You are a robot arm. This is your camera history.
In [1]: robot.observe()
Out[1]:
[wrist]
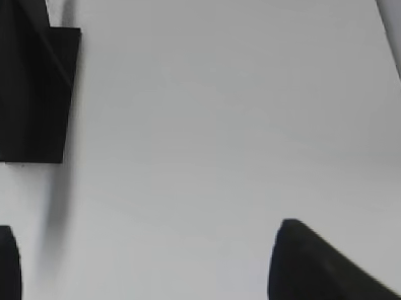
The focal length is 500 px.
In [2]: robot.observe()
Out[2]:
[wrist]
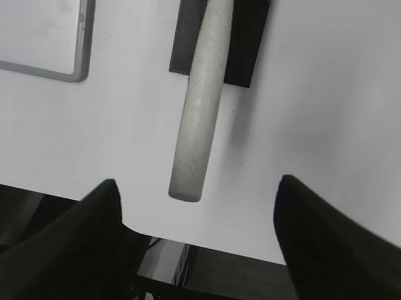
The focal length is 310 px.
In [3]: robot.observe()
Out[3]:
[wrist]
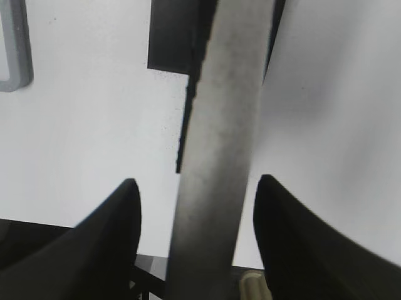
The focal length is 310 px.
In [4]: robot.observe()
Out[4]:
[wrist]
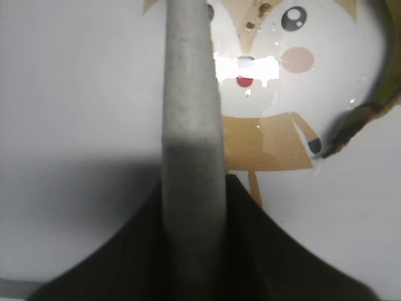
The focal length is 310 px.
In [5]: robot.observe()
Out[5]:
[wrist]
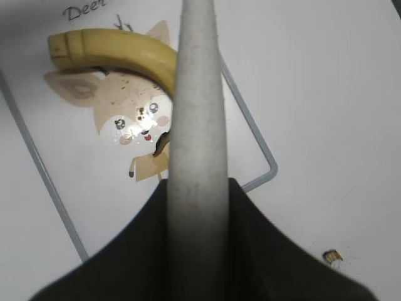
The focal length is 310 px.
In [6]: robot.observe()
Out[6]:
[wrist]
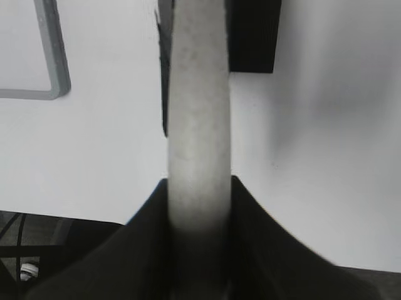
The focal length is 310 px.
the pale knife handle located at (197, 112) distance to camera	9.1 cm.
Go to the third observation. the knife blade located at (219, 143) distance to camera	7.6 cm.
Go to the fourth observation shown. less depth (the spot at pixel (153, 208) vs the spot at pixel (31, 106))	The spot at pixel (153, 208).
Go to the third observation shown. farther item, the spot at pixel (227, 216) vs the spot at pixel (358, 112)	The spot at pixel (358, 112).
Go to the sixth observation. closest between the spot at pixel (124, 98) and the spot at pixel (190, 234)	The spot at pixel (190, 234).
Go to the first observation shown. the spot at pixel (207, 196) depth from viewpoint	41.2 cm.
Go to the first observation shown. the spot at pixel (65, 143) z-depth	42.5 cm.
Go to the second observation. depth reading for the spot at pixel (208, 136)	17.2 cm.
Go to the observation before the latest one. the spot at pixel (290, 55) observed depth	34.4 cm.
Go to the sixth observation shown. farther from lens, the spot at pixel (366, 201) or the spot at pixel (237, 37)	The spot at pixel (366, 201).
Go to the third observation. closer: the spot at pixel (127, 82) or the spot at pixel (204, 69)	The spot at pixel (204, 69).
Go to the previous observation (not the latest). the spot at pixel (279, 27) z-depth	34.4 cm.
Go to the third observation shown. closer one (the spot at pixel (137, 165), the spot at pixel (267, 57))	The spot at pixel (267, 57).
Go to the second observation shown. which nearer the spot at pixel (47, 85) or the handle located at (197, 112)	The handle located at (197, 112).
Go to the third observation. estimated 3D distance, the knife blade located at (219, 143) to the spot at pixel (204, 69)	1.8 cm.
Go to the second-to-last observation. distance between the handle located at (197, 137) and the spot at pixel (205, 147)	0.4 cm.
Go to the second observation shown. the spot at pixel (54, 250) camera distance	7.2 cm.
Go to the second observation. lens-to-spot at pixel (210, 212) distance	34.5 cm.
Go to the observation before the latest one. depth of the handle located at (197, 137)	9.3 cm.
